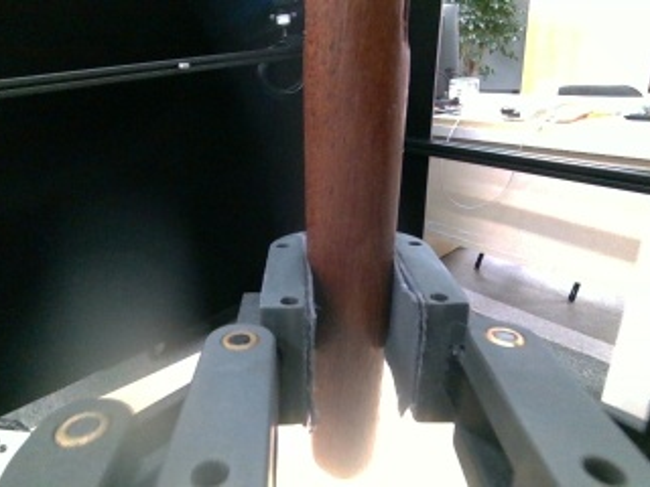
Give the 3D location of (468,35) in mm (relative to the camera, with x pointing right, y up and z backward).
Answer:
(1200, 1752, -3748)

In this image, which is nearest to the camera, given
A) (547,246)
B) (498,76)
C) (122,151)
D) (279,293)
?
(279,293)

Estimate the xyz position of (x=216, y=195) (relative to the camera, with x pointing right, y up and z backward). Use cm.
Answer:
(-35.0, 15.3, -140.4)

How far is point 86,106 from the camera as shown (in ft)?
3.552

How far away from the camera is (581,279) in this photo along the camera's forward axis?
145.8 centimetres

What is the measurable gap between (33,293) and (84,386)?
0.337 m

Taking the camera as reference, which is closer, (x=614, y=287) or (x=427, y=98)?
(x=427, y=98)

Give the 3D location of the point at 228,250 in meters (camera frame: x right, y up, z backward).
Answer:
(-0.329, -0.024, -1.492)

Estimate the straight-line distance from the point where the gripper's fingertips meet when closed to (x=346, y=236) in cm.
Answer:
2.5

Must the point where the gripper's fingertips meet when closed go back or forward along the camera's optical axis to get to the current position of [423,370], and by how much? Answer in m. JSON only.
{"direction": "back", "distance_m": 0.029}

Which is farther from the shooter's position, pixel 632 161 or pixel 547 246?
pixel 547 246

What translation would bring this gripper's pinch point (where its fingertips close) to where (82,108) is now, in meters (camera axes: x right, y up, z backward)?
(-0.614, 0.346, -0.964)

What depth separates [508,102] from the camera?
171.2cm

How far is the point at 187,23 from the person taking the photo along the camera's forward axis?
1196 millimetres

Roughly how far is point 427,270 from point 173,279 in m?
1.386

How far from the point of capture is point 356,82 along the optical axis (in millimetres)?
79

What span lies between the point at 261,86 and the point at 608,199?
3.601 ft

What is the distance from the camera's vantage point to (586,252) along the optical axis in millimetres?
1417

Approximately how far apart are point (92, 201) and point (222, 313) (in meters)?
0.590

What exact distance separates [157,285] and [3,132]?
57.6 cm

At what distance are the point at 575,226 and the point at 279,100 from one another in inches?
40.46

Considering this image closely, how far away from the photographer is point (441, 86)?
1872mm

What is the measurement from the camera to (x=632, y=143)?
1199 millimetres

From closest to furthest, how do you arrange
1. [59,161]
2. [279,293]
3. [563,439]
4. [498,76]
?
[563,439]
[279,293]
[59,161]
[498,76]

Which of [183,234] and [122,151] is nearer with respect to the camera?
[122,151]

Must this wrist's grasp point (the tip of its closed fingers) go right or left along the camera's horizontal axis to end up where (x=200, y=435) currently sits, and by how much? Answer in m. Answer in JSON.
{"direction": "left", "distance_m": 0.019}

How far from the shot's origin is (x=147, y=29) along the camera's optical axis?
1.128 metres
